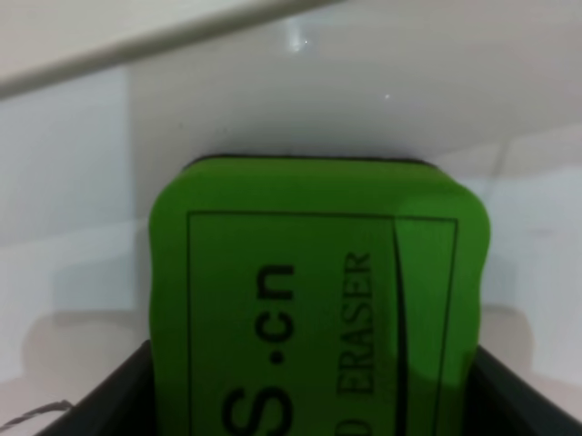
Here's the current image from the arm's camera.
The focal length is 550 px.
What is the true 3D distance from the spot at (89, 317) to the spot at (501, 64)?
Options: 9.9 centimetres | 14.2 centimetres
9.9 centimetres
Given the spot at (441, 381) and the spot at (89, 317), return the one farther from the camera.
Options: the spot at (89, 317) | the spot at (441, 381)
the spot at (89, 317)
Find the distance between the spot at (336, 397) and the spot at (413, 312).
1.9 centimetres
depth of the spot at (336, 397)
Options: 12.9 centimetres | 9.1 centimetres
9.1 centimetres
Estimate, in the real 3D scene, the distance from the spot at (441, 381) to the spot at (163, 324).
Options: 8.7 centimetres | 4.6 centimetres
4.6 centimetres
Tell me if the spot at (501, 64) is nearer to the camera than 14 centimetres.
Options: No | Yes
Yes
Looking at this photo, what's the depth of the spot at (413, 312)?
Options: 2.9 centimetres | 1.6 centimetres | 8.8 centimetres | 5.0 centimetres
8.8 centimetres
